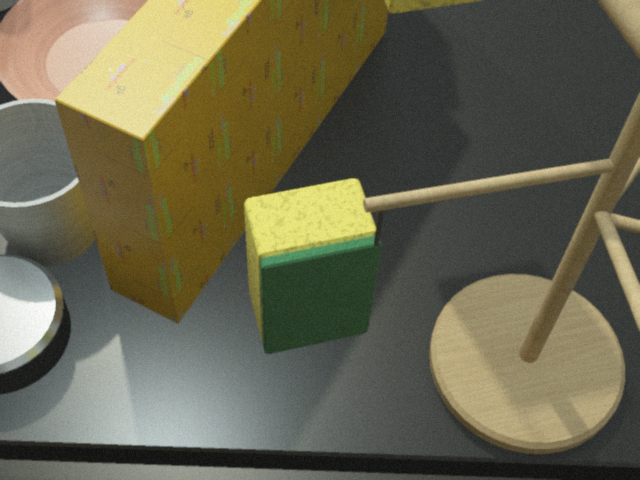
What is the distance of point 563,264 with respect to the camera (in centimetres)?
49.7

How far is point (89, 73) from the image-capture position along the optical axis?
47.4 centimetres

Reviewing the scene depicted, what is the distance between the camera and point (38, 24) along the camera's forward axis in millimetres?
736

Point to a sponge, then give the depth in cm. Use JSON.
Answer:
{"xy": [311, 264], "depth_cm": 43.0}

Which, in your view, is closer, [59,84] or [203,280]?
[203,280]

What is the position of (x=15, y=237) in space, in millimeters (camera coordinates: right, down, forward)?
(-193, -2, 592)

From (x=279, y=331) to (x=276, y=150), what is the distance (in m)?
0.20

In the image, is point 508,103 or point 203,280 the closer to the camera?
point 203,280

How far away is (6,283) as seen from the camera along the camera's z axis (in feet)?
1.90

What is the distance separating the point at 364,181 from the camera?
67.7cm

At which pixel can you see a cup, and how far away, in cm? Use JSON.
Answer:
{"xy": [36, 177], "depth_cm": 64.0}

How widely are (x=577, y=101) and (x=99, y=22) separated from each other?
0.38 metres

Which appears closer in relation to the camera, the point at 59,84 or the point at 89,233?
the point at 89,233

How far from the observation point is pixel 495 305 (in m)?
0.61

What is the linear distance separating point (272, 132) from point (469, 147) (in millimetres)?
165

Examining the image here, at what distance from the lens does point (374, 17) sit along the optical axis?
0.72 metres

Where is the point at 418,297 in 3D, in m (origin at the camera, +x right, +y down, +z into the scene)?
(0.066, 0.038, 0.624)

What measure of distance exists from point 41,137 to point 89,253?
0.274 feet

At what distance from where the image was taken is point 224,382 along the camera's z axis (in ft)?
1.92
